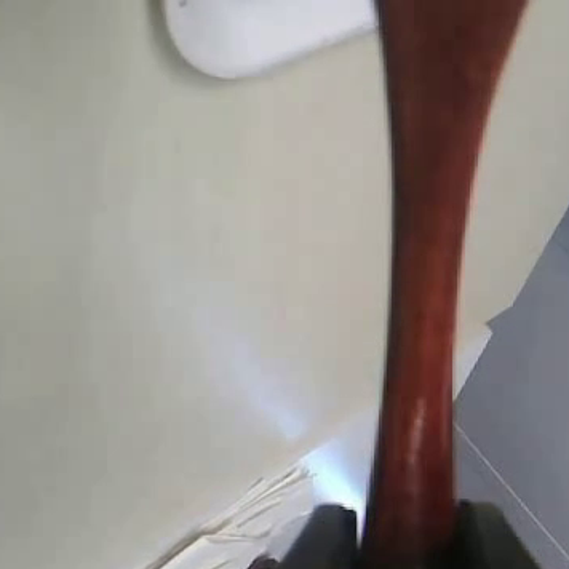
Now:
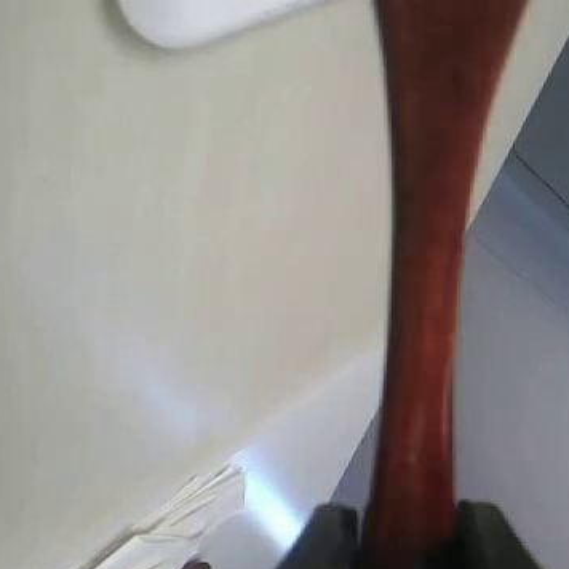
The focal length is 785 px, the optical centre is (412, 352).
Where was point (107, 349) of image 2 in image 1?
[171, 364]
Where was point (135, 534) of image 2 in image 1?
[202, 534]
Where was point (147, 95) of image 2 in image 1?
[205, 122]
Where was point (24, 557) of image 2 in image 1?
[94, 556]
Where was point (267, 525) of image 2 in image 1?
hidden
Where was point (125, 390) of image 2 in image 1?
[189, 402]
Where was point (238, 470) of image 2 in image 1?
[306, 473]
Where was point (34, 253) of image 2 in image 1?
[95, 277]
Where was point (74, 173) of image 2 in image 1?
[132, 200]
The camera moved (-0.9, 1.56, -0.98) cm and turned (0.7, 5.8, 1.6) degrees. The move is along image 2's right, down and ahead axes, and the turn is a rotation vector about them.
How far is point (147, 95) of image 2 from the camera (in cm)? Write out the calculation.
Same point in image 1: (205, 122)
Lens distortion: small
Without the rotation = (205, 122) rotated by (-0.7, -5.8, -1.6) degrees = (112, 132)
Disparity in y = 132 − 95 = 37 px
Pixels from centre = 132 − 352 = -220 px
Depth = (focal length × move down − pixels from centre × move ahead) ÷ disparity = (785 × 1.56 − (-220) × (-0.98)) ÷ 37 = (1224.6 − 215.6) ÷ 37 = 1009 ÷ 37 = 27.3 cm
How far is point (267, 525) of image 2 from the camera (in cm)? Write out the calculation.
Same point in image 1: hidden, so can't triangulate
Depth by eye ≈ 89.1 cm
